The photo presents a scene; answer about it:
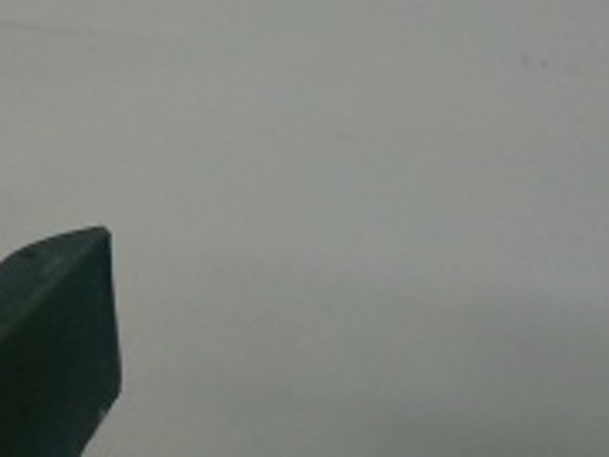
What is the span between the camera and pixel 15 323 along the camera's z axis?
0.241ft

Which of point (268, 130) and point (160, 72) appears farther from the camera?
point (160, 72)

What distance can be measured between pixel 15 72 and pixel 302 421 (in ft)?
0.52

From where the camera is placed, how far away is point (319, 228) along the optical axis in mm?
190

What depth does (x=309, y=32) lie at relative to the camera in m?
0.24

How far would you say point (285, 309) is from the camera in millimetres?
177

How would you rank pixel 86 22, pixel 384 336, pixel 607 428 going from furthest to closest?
pixel 86 22 > pixel 384 336 > pixel 607 428

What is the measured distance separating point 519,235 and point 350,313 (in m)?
0.05

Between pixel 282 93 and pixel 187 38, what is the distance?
0.04m

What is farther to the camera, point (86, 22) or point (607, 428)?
point (86, 22)

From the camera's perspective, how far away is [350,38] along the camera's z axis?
0.23 metres

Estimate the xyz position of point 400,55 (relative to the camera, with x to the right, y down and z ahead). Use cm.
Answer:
(3.0, -5.3, 22.4)

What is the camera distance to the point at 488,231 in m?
0.18

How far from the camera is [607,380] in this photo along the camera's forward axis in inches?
6.09

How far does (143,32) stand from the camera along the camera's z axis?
24.9 cm

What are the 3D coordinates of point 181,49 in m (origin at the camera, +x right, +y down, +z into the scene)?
(-0.040, -0.058, 0.241)

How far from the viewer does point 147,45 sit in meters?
0.24

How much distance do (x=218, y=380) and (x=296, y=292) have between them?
28 millimetres

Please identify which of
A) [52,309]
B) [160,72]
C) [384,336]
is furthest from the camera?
[160,72]

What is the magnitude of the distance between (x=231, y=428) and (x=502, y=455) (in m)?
0.06

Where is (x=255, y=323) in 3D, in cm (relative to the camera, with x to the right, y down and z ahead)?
(-1.1, 2.3, 17.7)

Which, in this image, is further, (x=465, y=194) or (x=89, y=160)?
(x=89, y=160)
